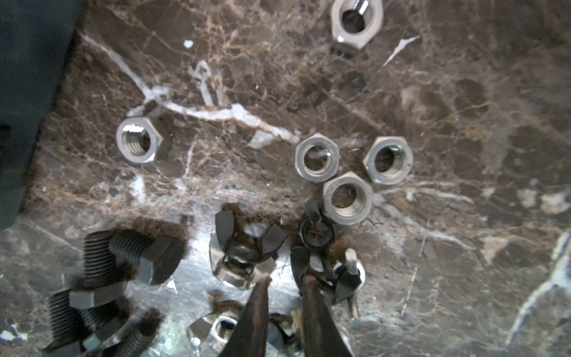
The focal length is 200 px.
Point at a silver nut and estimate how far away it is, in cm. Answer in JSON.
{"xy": [391, 146], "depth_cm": 9.6}
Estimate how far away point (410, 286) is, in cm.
11.5
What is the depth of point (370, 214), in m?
0.109
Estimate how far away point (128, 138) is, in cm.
10.1
